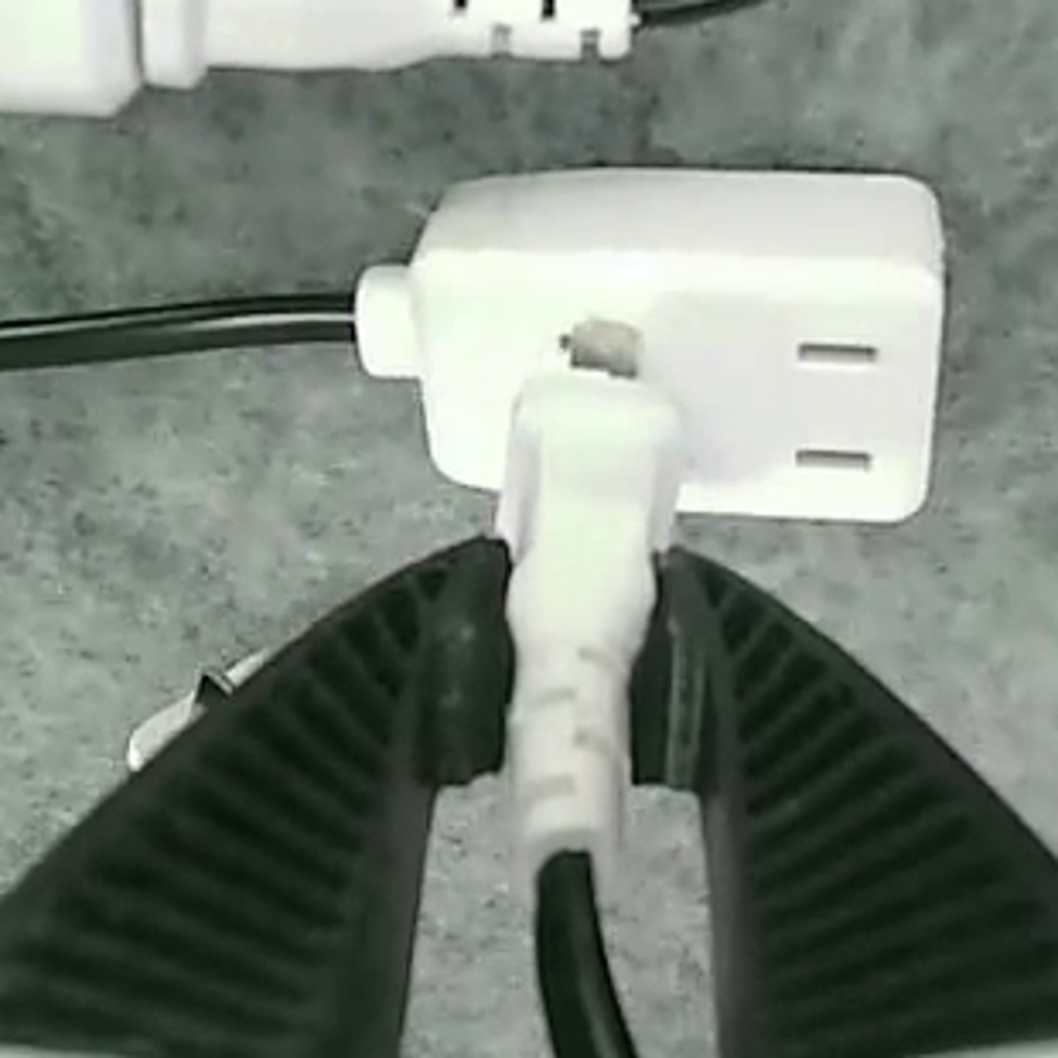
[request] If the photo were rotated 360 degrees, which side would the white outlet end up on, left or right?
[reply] Right
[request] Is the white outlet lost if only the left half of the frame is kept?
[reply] Yes
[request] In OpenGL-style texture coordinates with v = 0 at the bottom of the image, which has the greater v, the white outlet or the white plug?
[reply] The white outlet
